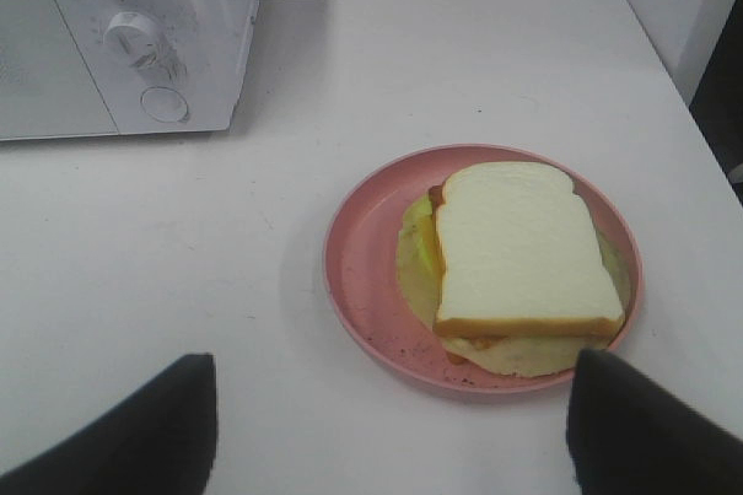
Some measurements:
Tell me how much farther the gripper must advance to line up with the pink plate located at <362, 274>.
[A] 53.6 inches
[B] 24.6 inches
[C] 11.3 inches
C
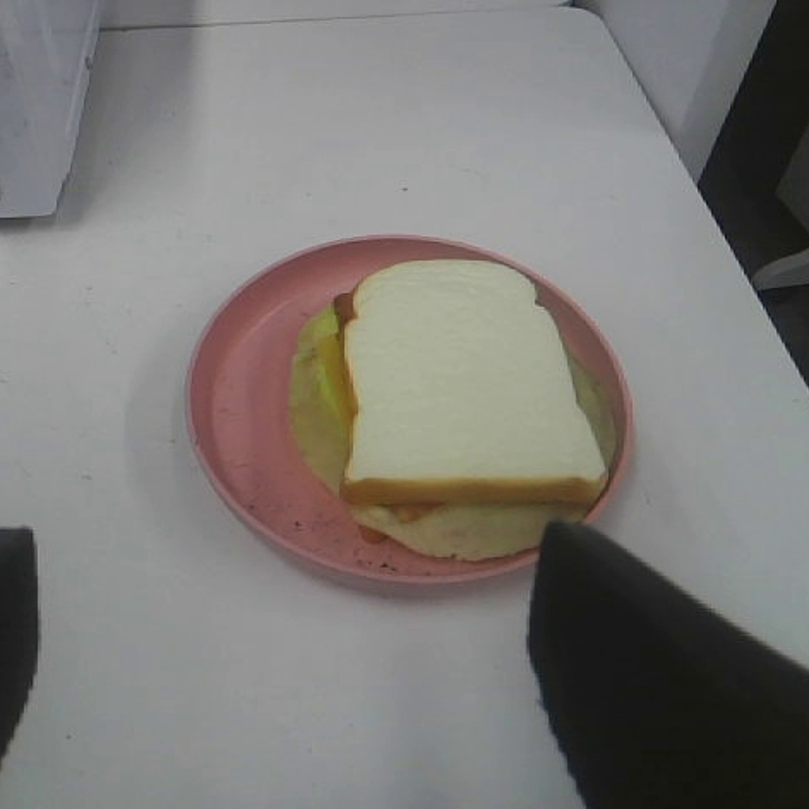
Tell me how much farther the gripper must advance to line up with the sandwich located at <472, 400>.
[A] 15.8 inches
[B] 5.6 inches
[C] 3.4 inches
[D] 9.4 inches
D
